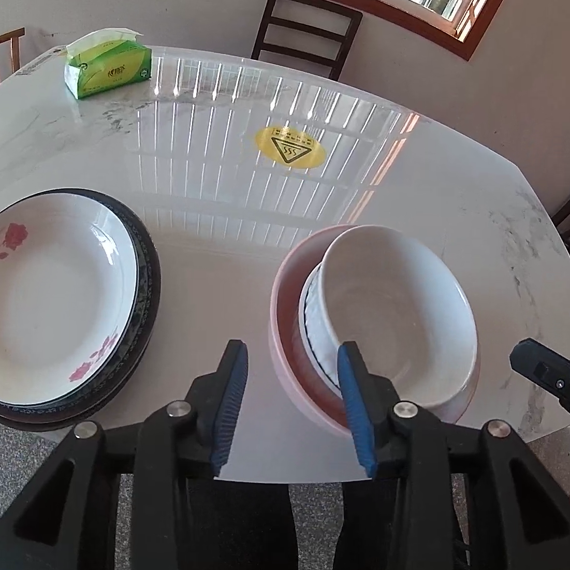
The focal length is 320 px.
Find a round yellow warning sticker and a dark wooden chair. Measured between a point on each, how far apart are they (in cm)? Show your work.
Round yellow warning sticker: at (292, 154), depth ≈ 38.8 cm
Dark wooden chair: at (307, 32), depth ≈ 92.5 cm
Gap across the image ≈ 69.7 cm
Depth gap = 92.5 - 38.8 = 53.7 cm
Straight-line distance = sqrt(gap across the image^2 + depth gap^2) = sqrt(69.7^2 + 53.7^2) = 88.0 cm
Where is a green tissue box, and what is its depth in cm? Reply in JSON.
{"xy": [109, 69], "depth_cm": 34.9}
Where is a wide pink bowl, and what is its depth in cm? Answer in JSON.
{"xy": [284, 305], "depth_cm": 16.9}
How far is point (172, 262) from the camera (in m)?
0.253
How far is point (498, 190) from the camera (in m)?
0.553
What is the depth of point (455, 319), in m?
0.188
